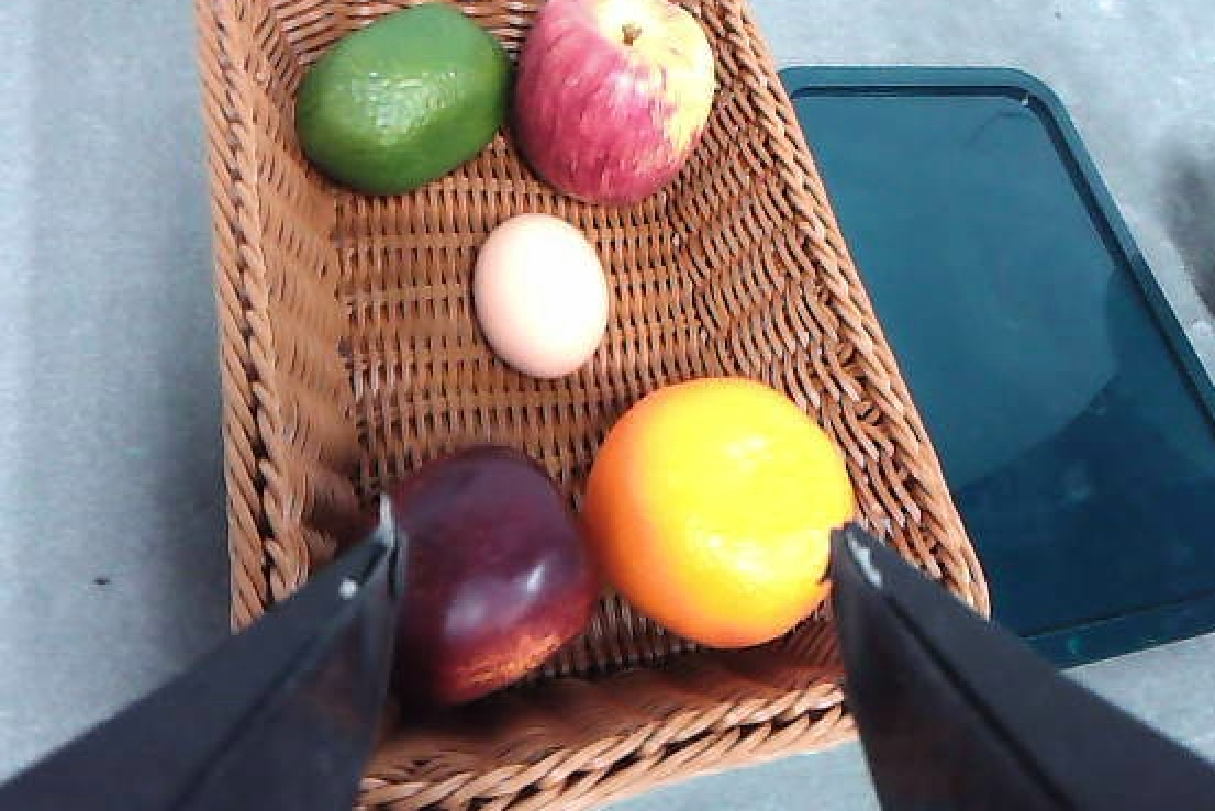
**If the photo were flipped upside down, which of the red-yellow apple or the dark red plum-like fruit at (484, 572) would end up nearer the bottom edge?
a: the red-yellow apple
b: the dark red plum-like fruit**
a

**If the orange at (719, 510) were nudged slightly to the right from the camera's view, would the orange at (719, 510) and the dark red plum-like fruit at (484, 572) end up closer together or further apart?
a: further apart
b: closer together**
a

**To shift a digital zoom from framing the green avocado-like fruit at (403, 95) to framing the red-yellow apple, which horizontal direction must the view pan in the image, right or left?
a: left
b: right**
b

